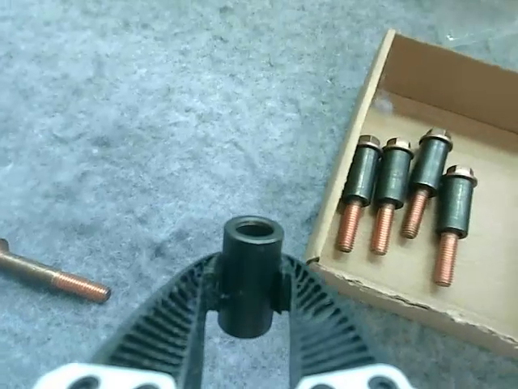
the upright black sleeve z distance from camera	11.3 centimeters.
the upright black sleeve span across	1.9 centimeters.
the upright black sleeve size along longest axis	4.1 centimeters.
